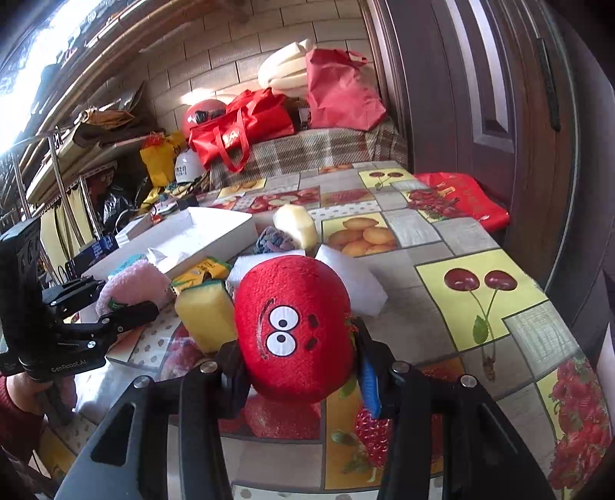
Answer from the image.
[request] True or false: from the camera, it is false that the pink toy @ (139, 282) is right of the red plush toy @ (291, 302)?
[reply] True.
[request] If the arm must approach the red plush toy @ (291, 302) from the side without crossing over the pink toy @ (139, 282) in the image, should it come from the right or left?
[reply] Right.
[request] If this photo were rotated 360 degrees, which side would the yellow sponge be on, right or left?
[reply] Left.
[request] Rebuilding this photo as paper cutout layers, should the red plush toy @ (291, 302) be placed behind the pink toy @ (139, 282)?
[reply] No.
